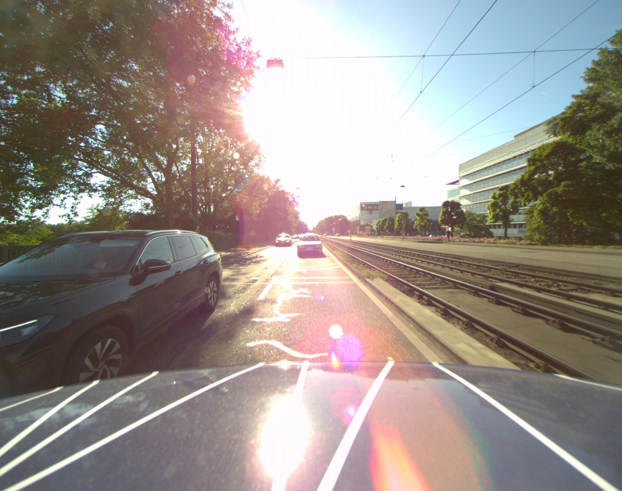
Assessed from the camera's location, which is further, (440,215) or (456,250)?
(440,215)

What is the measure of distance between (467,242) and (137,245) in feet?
120

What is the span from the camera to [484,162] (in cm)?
7513

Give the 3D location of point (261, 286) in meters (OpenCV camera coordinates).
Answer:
(-1.60, 1.29, 7.99)

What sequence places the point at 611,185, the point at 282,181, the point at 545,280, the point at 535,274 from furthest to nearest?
the point at 282,181
the point at 611,185
the point at 535,274
the point at 545,280

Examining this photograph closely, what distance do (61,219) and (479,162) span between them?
94802mm

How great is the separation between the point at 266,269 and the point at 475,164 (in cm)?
9053

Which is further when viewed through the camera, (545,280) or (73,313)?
(545,280)

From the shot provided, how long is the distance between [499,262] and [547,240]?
3441cm

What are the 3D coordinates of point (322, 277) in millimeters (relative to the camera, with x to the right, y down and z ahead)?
(390, 1159, 9242)

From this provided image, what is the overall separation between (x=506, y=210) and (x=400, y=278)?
2723 centimetres

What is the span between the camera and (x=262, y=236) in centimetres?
4410

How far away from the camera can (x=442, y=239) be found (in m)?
41.3

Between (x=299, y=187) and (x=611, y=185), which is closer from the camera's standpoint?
(x=611, y=185)

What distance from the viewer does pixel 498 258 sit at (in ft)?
47.1

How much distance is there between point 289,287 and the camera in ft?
25.4

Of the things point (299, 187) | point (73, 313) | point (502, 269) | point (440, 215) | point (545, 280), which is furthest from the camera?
point (440, 215)

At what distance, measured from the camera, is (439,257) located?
51.6ft

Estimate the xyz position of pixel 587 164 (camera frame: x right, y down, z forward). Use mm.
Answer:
(19846, -5853, 18224)

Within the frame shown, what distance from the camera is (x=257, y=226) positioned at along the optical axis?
49790 mm

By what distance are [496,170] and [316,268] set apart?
8114 cm

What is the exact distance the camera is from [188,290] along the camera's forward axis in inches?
159

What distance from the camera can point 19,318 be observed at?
6.58 feet
